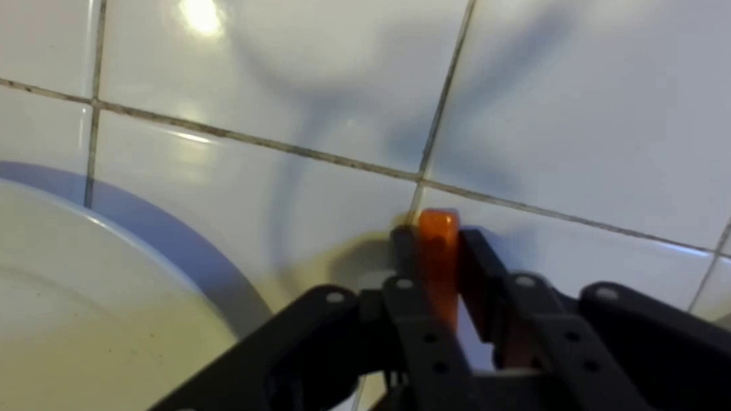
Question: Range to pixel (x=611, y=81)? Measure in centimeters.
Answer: about 16 cm

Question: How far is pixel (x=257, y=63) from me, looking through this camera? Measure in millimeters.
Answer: about 158 mm

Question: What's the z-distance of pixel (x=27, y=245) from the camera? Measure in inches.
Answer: about 6 in

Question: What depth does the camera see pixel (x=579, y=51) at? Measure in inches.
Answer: about 6 in

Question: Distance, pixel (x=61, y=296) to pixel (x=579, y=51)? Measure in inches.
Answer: about 7 in

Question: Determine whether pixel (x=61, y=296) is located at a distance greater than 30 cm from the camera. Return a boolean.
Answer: false

